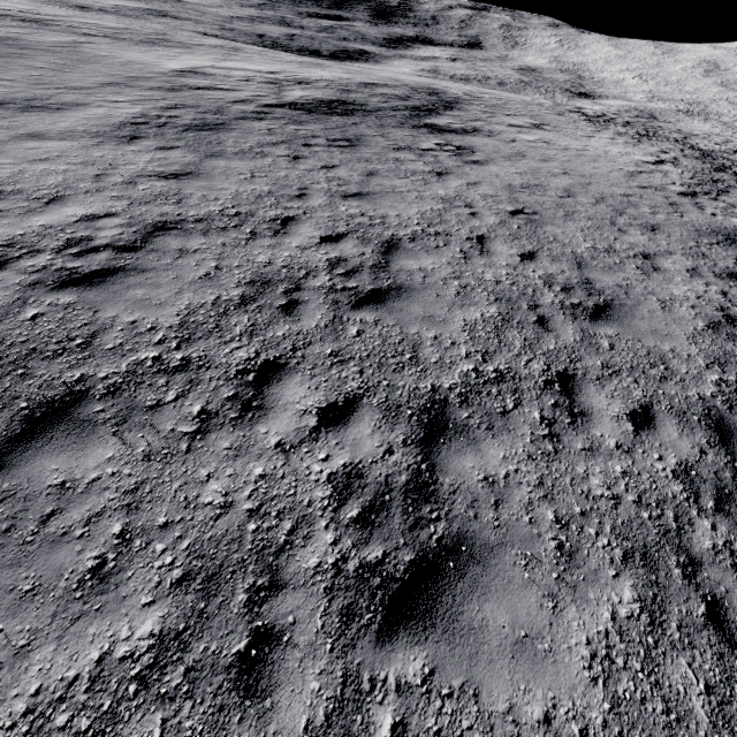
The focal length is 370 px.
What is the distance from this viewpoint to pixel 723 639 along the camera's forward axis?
3.28 m

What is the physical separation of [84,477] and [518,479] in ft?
14.3

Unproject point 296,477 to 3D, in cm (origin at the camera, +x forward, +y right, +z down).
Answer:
(371, -73, 110)

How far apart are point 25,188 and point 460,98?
2473 centimetres

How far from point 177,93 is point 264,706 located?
17.7m

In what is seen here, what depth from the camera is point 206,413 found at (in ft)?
13.3

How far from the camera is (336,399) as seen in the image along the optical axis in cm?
445

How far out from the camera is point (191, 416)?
401 cm

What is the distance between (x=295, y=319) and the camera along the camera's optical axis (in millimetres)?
5305

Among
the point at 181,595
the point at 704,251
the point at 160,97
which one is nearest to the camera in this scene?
the point at 181,595

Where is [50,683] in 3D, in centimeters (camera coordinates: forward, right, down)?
(249, -215, 213)

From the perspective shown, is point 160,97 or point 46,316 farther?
point 160,97

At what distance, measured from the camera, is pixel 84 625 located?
2715mm

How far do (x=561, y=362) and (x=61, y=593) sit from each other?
6.17m

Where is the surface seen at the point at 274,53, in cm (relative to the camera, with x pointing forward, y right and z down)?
(2812, -716, -2404)

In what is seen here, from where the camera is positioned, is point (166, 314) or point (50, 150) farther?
point (50, 150)

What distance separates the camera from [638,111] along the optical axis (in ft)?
262

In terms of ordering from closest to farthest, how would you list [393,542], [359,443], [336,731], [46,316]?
[336,731]
[393,542]
[359,443]
[46,316]

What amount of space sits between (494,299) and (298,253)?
3527mm

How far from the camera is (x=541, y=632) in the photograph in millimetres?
3111

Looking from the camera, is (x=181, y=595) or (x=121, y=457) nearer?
(x=181, y=595)

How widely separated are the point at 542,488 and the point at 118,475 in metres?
4.32

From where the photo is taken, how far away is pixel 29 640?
262 cm
